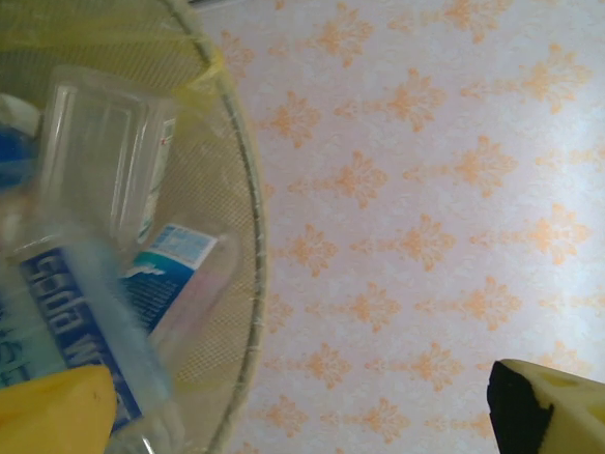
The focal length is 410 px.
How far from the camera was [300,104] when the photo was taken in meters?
0.427

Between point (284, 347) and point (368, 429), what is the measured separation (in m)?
0.141

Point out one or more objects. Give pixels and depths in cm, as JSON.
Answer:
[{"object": "bin", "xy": [243, 200], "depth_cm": 31.3}, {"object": "blue label", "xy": [66, 320], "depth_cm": 16.5}]

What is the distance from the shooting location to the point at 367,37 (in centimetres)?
39.7

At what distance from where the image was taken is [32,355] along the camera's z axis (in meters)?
0.159

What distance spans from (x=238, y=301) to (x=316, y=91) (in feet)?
0.774

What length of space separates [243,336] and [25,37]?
218 mm

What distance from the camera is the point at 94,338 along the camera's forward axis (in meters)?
0.163

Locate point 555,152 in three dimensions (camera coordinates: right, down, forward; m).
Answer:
(0.235, -0.069, 0.379)

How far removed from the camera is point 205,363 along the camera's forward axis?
26.9 cm

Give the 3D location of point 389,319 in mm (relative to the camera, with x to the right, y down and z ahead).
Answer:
(96, 103, 452)

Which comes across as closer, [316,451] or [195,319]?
[195,319]

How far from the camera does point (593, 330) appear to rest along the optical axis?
402 millimetres

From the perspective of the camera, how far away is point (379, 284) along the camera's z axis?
447 mm

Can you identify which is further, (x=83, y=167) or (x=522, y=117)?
(x=522, y=117)

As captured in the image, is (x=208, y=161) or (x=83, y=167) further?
(x=208, y=161)

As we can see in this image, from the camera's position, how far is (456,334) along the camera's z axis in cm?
43.7

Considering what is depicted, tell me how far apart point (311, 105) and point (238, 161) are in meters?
0.154
